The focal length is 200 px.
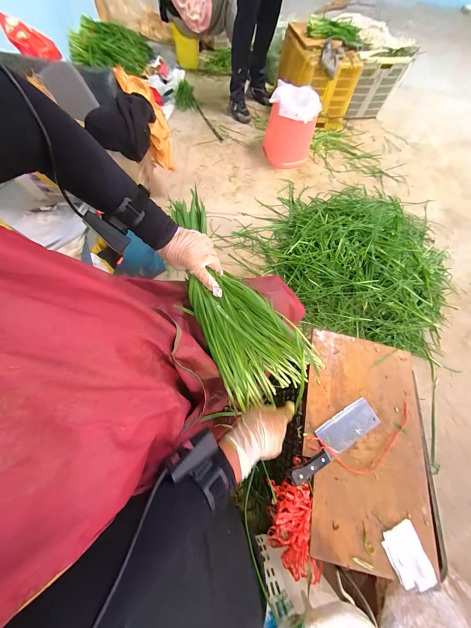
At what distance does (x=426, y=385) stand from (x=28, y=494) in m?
1.216

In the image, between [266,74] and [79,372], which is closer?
[79,372]

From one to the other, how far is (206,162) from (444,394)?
1.792 m

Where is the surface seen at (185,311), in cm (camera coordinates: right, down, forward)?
(-9.8, -0.6, 39.6)

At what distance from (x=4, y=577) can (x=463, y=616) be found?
2.561 ft

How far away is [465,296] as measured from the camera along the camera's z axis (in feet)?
3.492

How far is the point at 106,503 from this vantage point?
0.568 feet

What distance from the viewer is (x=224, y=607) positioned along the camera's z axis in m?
0.295

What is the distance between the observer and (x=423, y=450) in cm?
51.9

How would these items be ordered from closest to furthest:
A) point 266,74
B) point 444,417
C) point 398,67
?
point 444,417, point 398,67, point 266,74

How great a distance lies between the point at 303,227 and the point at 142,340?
1.053 meters

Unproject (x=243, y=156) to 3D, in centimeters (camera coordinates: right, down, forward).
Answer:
(5.1, -105.3, 134.1)

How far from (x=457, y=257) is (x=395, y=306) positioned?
2.289 feet

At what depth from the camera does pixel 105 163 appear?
0.294 meters

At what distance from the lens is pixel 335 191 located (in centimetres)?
127.9

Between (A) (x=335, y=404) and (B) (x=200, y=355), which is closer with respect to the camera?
(B) (x=200, y=355)

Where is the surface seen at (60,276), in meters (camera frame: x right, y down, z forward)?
(-0.154, -0.033, 0.177)

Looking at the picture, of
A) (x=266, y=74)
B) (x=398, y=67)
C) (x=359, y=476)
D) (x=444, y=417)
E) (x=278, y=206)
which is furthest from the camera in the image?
(x=266, y=74)

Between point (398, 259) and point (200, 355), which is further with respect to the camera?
point (398, 259)

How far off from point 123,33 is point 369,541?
9.678 ft

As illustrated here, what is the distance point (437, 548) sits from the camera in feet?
1.462

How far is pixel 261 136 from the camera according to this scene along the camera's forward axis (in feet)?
4.622

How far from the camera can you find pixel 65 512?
15.0cm
